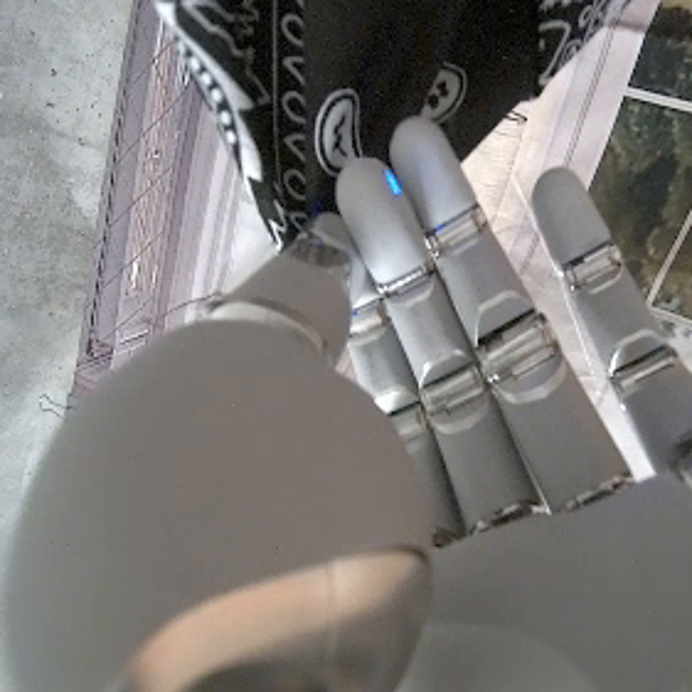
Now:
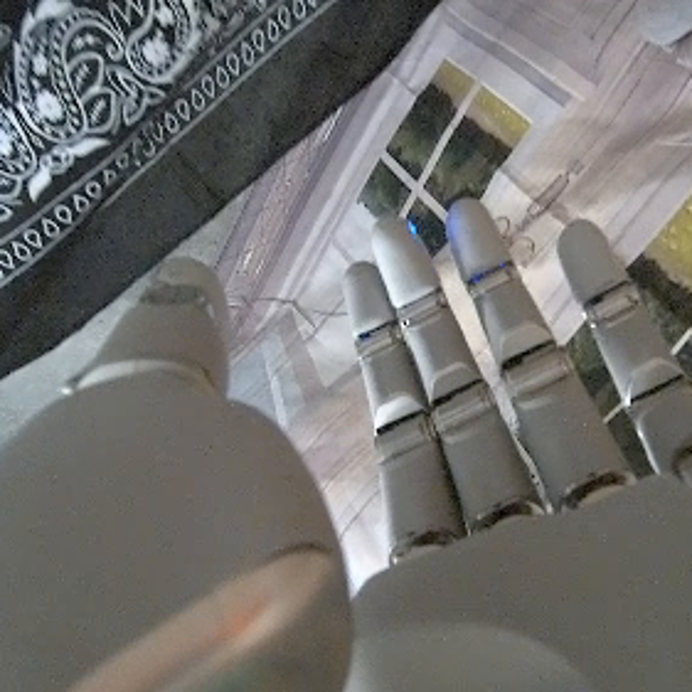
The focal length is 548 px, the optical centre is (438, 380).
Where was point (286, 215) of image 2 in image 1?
[169, 195]
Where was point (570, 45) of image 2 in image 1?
out of view
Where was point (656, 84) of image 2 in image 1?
out of view
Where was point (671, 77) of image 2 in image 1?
out of view
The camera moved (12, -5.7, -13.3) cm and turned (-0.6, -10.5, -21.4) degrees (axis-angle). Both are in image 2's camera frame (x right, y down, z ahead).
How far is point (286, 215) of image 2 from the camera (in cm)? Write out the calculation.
In image 1: (169, 195)
Lens distortion: small, but non-square pixels can throw off triangulation
Depth ≈ 78.8 cm
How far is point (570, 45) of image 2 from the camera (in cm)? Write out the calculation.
In image 1: out of view, so can't triangulate
Depth ≈ 54.8 cm
